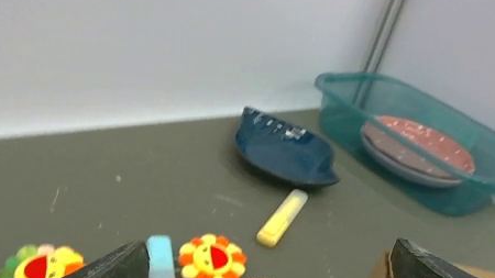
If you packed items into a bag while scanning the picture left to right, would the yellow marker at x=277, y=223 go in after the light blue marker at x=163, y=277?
yes
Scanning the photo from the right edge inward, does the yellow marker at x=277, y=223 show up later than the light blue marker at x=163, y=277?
no
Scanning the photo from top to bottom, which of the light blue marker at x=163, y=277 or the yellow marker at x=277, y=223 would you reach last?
the light blue marker
